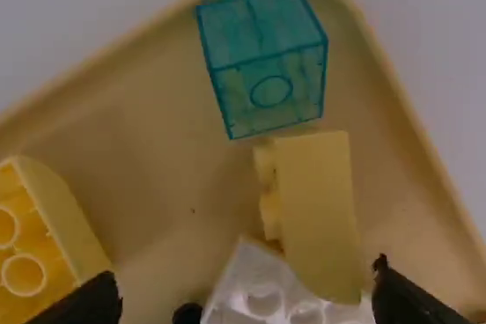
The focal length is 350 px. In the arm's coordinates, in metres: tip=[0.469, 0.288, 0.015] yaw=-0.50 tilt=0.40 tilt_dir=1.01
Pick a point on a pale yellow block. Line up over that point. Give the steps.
Pale yellow block: at (319, 204)
Where the gripper would land: (245, 264)
Offset right in the picture ≈ 0.019 m
Offset up in the picture ≈ 0.023 m
Picture right, in the arm's axes = (cos(yaw), sin(yaw)) = (cos(-0.50), sin(-0.50)) = (0.878, -0.479)
Picture up, in the arm's axes = (-sin(yaw), cos(yaw)) = (0.479, 0.878)
Move = offset right × picture right + offset up × picture up = 0.019 × (0.878, -0.479) + 0.023 × (0.479, 0.878) = (0.028, 0.011) m
New position = tip + move = (0.469, 0.288) + (0.028, 0.011) = (0.497, 0.299) m
Length of the move = √(0.028² + 0.011²) = 0.030 m
Lined up already (within 0.02 m)? 0.030 ≥ 0.02, so no
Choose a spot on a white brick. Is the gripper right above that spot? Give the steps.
White brick: at (264, 302)
Where the gripper would land: (245, 264)
Offset right in the picture ≈ 0.007 m
Offset up in the picture ≈ -0.012 m
Picture right, in the arm's axes = (cos(yaw), sin(yaw)) = (cos(-0.50), sin(-0.50)) = (0.878, -0.479)
Picture up, in the arm's axes = (-sin(yaw), cos(yaw)) = (0.479, 0.878)
Move = offset right × picture right + offset up × picture up = 0.007 × (0.878, -0.479) + (-0.012) × (0.479, 0.878) = (0.000, -0.014) m
New position = tip + move = (0.469, 0.288) + (0.000, -0.014) = (0.469, 0.274) m
Length of the move = √(0.000² + (-0.014)²) = 0.014 m
Lined up (within 0.02 m)? 0.014 < 0.02, so yes
